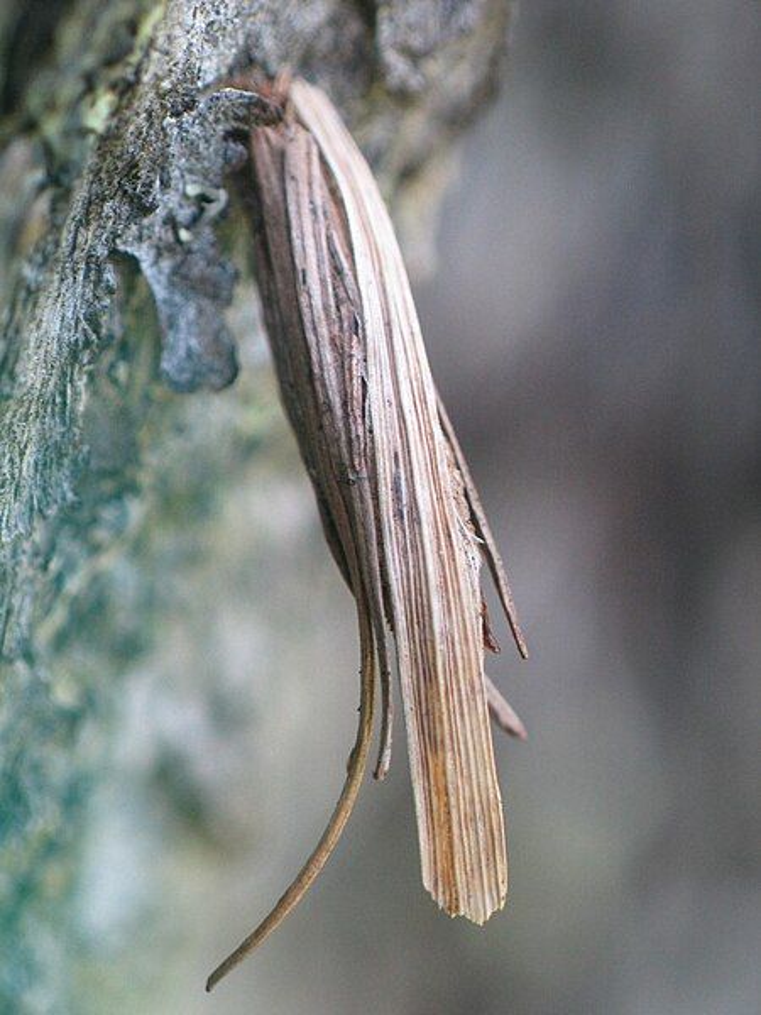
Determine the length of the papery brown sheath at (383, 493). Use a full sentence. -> End to end, the papery brown sheath at (383, 493) spans about 1.3cm.
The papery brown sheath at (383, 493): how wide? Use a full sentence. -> Edge to edge, the papery brown sheath at (383, 493) spans 0.2cm.
